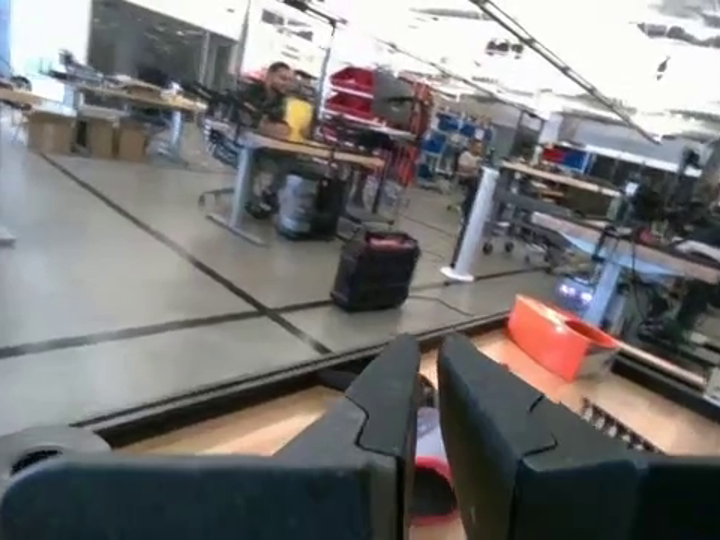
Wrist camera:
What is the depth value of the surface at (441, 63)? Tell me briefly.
Maybe 13.9 feet.
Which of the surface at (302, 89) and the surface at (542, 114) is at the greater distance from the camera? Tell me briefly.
The surface at (542, 114).
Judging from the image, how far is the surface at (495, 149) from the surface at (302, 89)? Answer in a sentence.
It comes to 5.7 feet.
